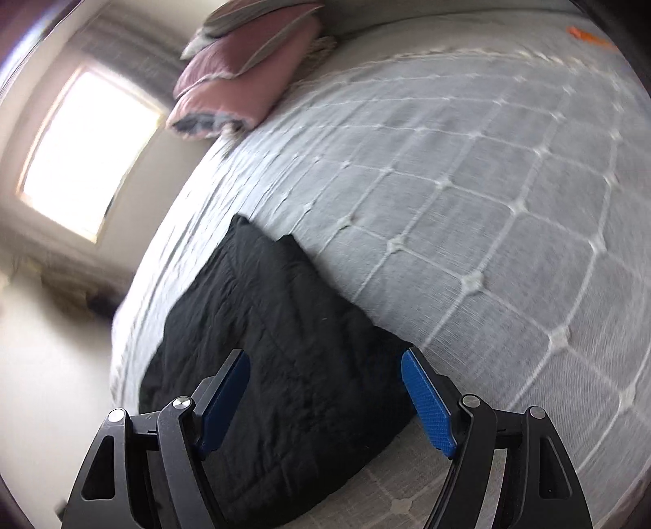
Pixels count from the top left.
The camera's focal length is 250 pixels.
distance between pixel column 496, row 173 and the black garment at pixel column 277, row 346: 217 millimeters
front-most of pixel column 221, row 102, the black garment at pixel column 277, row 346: The black garment at pixel column 277, row 346
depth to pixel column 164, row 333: 343 millimeters
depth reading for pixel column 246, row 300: 224 millimeters
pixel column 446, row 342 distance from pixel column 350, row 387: 65 millimeters
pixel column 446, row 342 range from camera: 139 millimeters
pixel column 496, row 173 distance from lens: 152 millimeters
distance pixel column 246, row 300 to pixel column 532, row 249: 235 millimeters
